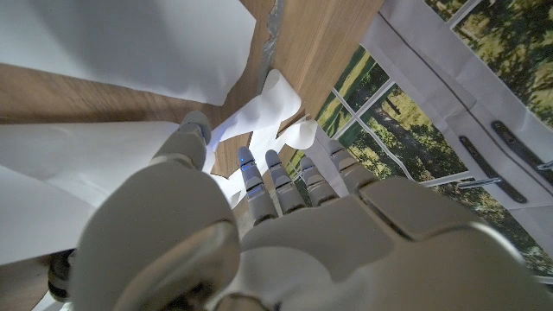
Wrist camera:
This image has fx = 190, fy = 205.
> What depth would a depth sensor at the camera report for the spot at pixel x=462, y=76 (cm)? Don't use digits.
Twenty-eight centimetres
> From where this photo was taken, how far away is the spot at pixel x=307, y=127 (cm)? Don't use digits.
Forty-seven centimetres
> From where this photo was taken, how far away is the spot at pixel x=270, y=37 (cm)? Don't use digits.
Eighteen centimetres
